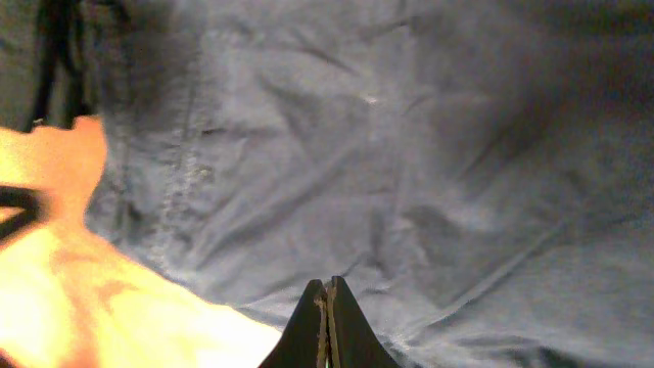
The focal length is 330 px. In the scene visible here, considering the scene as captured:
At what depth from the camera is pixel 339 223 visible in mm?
198

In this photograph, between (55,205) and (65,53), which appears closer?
(65,53)

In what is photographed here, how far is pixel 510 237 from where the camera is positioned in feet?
0.525

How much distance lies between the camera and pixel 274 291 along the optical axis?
0.220 meters

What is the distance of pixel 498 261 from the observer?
163mm

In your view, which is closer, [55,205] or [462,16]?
[462,16]

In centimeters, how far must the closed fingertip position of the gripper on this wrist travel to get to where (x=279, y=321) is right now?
14.0

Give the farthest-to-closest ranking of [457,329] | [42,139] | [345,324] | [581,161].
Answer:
[42,139] → [457,329] → [581,161] → [345,324]

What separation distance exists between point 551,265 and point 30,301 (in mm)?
512

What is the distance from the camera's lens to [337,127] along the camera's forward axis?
0.194 m

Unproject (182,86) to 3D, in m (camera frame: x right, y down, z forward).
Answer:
(-0.105, -0.071, 0.244)

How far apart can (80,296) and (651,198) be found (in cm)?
44.5

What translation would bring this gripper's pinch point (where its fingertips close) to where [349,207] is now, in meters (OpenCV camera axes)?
(0.015, -0.021, 0.100)

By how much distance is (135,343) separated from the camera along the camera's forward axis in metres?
0.301

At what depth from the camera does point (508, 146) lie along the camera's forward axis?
15.6 cm

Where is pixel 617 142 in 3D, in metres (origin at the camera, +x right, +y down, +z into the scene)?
(0.124, -0.017, 0.138)

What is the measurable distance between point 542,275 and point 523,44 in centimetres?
10.8

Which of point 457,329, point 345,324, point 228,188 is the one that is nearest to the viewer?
point 345,324

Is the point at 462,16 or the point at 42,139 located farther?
the point at 42,139

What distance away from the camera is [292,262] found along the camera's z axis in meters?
0.215

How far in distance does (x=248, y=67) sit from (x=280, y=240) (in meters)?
0.115

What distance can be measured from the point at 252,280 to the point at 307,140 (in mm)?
104

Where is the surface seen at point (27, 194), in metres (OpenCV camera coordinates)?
(-0.145, 0.006, 0.160)

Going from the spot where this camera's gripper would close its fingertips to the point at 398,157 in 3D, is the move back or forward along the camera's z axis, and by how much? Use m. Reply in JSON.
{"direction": "forward", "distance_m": 0.085}

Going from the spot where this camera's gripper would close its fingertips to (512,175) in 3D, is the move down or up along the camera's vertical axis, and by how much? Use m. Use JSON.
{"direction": "up", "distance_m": 0.038}

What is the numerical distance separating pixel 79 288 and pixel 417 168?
35.6 centimetres

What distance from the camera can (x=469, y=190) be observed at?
6.53 inches
